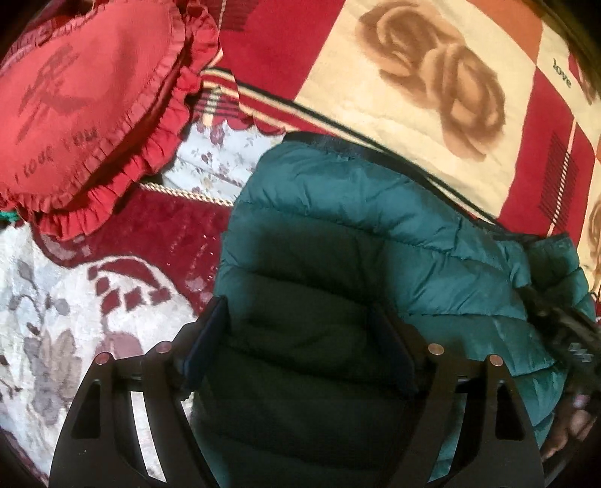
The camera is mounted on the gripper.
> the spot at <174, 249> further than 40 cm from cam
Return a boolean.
False
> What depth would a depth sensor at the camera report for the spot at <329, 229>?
12 cm.
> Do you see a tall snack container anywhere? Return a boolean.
False
